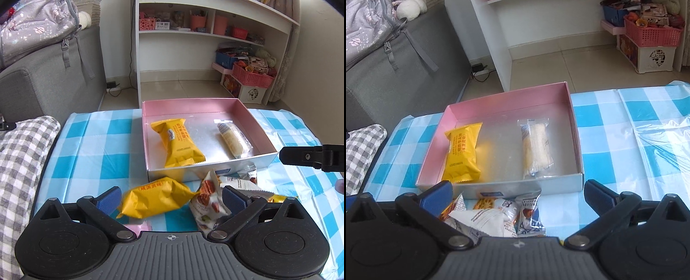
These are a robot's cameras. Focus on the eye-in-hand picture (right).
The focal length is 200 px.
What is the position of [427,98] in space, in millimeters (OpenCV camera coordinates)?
(-361, -164, 741)

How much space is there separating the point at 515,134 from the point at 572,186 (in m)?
0.152

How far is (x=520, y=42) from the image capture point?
3.866 ft

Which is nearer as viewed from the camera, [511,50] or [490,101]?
[490,101]

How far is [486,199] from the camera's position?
0.946ft

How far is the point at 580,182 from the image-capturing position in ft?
0.797

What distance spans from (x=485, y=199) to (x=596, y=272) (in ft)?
0.858

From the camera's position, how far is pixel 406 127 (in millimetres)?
478

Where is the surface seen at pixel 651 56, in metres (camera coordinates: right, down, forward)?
(0.670, -0.413, 0.793)

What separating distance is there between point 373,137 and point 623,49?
1265mm

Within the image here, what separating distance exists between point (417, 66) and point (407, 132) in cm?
35.4

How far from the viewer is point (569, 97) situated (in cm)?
32.3

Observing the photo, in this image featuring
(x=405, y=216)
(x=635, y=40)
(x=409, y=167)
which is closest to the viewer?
(x=405, y=216)

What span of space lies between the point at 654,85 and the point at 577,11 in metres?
0.627

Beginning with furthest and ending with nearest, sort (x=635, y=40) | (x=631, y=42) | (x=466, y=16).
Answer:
1. (x=466, y=16)
2. (x=631, y=42)
3. (x=635, y=40)

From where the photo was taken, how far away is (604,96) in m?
0.371

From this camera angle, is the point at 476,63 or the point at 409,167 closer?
the point at 409,167

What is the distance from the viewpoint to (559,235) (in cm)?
23.0

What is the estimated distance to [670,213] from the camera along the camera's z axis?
0.070m

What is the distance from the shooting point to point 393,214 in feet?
0.247

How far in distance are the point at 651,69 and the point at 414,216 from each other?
1144 mm

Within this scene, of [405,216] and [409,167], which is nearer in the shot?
[405,216]

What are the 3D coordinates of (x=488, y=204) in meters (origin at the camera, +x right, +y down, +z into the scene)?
(-0.043, 0.093, 0.282)
